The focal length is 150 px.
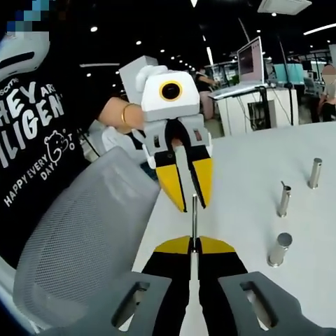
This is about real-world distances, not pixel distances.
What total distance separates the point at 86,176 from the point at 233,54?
5.667 m

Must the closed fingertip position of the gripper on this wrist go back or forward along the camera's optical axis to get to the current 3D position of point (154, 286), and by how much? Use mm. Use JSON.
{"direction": "back", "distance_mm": 75}

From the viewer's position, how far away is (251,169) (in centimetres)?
33.0

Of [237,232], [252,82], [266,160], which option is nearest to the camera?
[237,232]

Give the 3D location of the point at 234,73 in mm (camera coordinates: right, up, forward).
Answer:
(2172, 3307, 3944)

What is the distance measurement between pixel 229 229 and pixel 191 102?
0.209m

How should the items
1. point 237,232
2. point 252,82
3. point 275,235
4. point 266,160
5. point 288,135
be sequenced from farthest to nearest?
point 252,82
point 288,135
point 266,160
point 237,232
point 275,235

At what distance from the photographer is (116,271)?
237 millimetres

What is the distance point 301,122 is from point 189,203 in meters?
2.834

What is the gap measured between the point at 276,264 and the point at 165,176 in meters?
0.196

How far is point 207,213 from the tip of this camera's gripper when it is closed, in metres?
0.159

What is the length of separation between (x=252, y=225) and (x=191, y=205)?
13.4 cm

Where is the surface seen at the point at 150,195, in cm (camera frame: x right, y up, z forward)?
(-4.5, -7.0, 37.9)

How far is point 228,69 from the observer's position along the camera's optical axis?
3.936m

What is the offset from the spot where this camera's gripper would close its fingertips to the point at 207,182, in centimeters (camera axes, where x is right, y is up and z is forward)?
(1.6, 5.1, 1.3)

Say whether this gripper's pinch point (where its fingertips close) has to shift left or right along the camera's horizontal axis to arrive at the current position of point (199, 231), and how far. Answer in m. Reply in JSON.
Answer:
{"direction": "right", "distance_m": 0.033}

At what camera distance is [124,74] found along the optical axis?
3.598m

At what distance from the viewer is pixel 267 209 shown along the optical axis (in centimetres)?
21.6

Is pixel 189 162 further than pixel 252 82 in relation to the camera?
No

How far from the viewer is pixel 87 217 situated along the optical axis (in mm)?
244

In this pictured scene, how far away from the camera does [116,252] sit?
25.7cm

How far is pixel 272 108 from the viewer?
1.596m

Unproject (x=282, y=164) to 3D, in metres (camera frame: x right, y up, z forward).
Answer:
(0.287, 0.011, 0.293)

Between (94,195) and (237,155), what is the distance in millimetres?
391

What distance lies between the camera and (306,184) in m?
0.207

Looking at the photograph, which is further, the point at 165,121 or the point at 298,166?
the point at 298,166

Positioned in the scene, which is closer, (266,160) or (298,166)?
(298,166)
